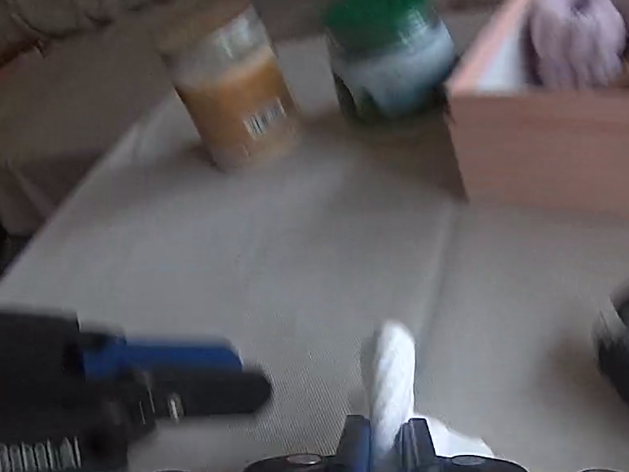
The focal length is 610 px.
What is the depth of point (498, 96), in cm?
26.4
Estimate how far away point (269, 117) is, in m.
0.393
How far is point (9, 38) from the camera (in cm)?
151.5
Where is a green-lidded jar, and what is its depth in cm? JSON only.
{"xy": [389, 45], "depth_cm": 33.6}
